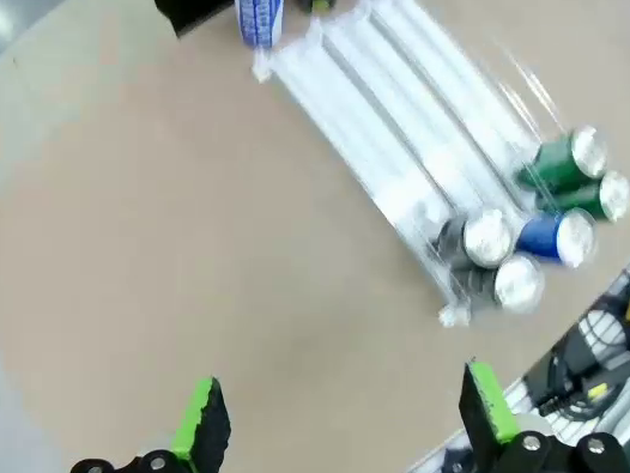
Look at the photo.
Seen from the camera, pixel (446, 382) lies at a depth of 18.9 in.
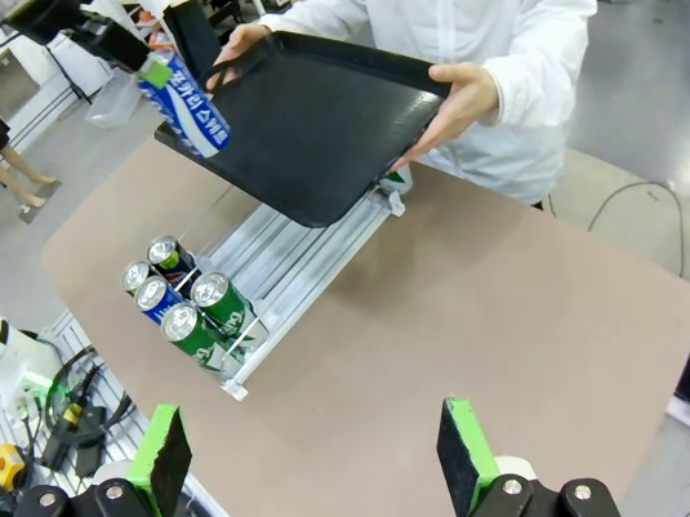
Seen from the camera, the can located at (188, 101) lies at a depth of 18.1 in.
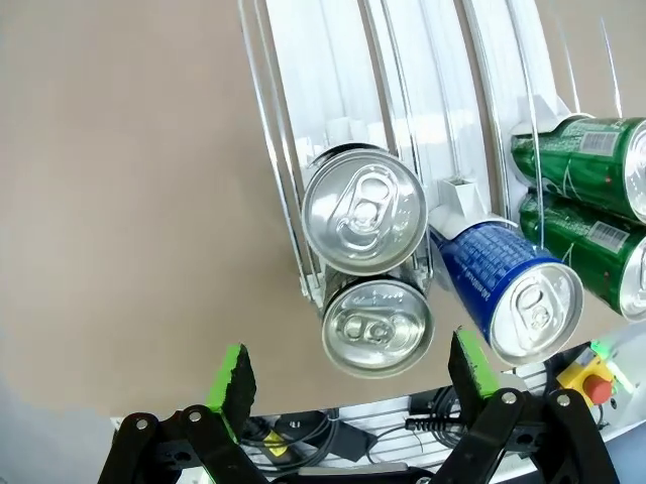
Seen from the camera, the blue Pocari can located at (510, 292) lies at a depth of 5.5 in.
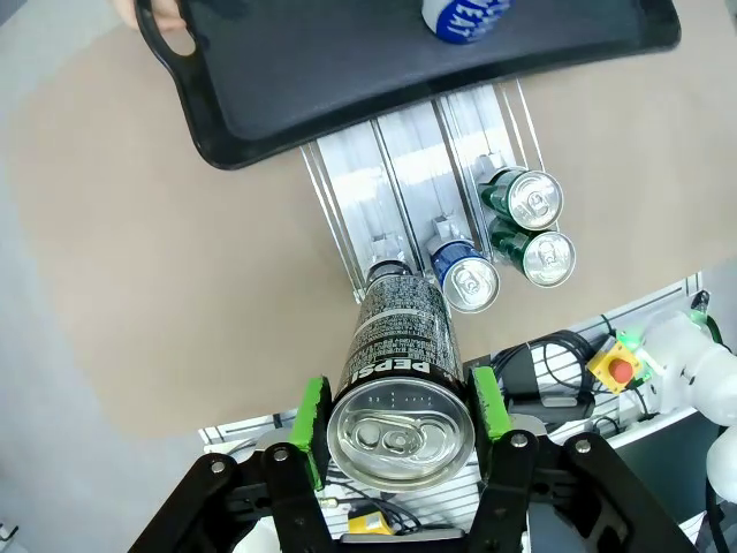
Seen from the camera, the Pepsi can located at (397, 375) lies at a depth of 5.1 in.
